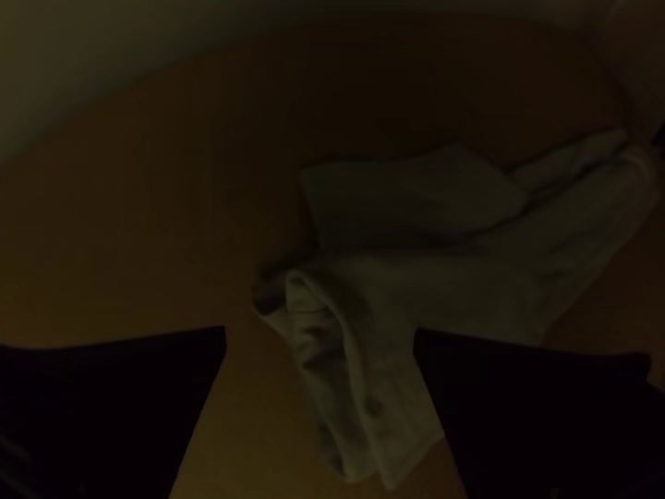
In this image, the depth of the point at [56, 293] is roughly 21.3 centimeters.
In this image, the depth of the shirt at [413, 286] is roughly 21.8 centimeters.
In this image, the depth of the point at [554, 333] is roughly 25.7 centimeters.
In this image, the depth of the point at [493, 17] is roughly 45.8 centimeters.
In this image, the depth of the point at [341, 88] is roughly 31.0 centimeters.
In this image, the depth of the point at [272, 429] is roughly 20.9 centimeters.
